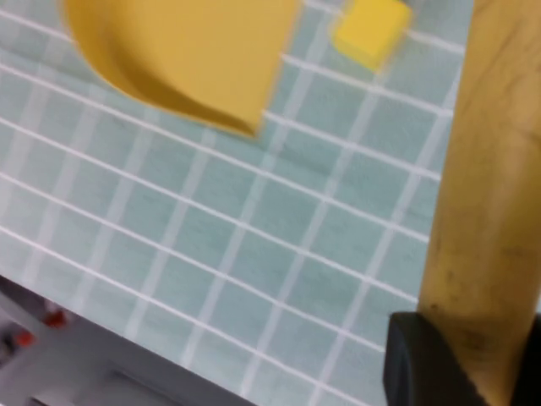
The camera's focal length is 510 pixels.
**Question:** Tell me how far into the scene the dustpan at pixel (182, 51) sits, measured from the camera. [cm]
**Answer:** 37.3cm, roughly.

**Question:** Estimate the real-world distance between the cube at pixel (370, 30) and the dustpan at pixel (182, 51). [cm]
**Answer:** I get 14.0cm.

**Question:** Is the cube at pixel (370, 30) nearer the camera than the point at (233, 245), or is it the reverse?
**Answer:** Pretty sure it's the cube at pixel (370, 30).

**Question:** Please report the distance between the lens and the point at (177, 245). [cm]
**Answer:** That's 37.7cm.

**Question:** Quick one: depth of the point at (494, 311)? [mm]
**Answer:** The camera is 107mm from the point at (494, 311).

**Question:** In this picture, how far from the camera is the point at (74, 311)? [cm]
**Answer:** Somewhere near 39.9cm.

